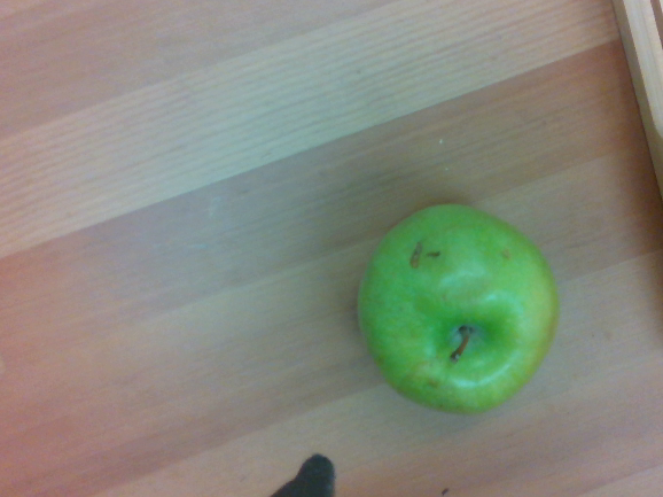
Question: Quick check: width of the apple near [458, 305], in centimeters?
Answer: 6.4

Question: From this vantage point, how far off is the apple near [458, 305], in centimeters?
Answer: 21.8

